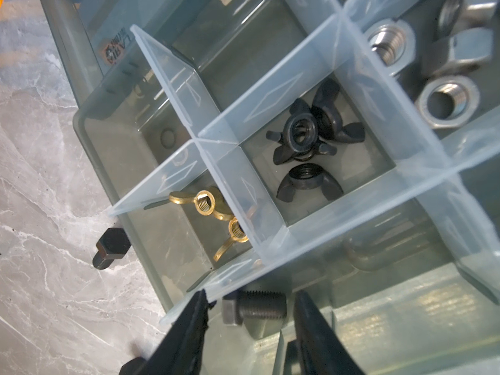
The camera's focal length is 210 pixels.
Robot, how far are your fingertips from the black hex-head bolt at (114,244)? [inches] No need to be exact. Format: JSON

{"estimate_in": 6}

